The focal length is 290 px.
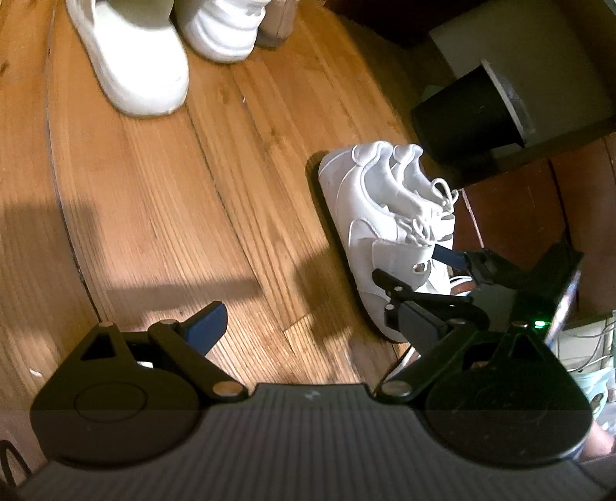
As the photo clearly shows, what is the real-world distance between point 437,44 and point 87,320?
1.215 meters

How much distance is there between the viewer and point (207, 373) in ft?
0.218

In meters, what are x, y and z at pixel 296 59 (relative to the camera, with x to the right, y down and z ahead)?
(-0.024, -0.276, 0.376)

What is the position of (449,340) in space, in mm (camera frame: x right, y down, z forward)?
(42, 31, 78)

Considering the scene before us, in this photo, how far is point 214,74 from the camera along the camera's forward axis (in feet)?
0.863

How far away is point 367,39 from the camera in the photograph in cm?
63.7

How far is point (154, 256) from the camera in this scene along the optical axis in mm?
187

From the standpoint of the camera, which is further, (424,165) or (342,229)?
(424,165)

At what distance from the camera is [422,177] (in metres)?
0.357

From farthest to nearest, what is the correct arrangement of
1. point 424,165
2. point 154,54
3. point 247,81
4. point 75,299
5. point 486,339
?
point 424,165
point 247,81
point 154,54
point 75,299
point 486,339

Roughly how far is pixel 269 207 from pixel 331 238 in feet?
0.281

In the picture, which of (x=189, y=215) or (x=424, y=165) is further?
(x=424, y=165)

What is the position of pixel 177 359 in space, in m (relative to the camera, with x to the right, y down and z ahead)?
(-0.038, 0.033, 0.069)

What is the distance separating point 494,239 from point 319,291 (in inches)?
16.55

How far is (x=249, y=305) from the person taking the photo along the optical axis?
23.3 centimetres

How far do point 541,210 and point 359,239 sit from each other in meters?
0.406

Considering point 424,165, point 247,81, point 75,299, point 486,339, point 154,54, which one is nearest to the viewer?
point 486,339

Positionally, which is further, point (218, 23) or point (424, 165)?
point (424, 165)

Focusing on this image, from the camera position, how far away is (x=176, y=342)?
7.8 centimetres

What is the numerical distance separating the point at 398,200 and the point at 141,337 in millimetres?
291

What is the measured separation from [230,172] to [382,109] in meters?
0.416

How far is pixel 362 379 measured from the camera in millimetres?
302

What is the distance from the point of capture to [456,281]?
0.493 meters
